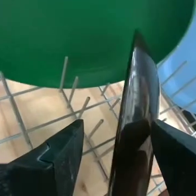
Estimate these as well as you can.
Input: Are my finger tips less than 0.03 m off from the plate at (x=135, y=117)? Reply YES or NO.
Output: YES.
